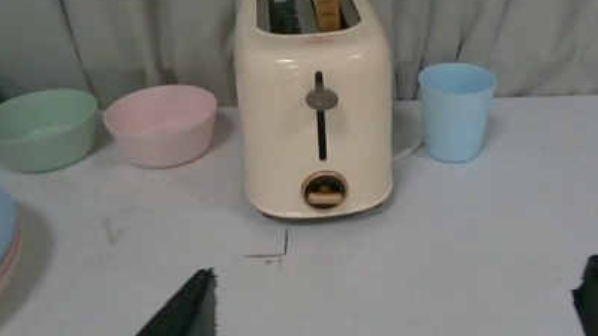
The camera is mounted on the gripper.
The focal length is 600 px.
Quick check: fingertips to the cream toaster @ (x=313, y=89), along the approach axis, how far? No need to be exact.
0.34 metres forward.
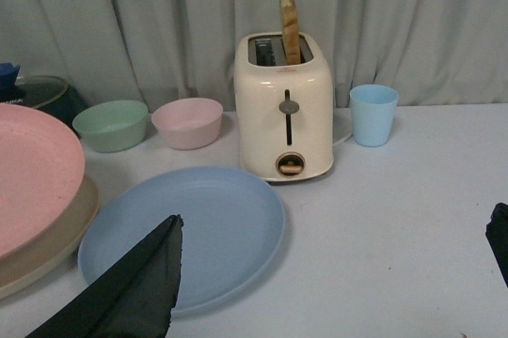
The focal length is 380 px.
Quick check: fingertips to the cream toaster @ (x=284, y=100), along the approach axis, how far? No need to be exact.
0.34 metres forward.
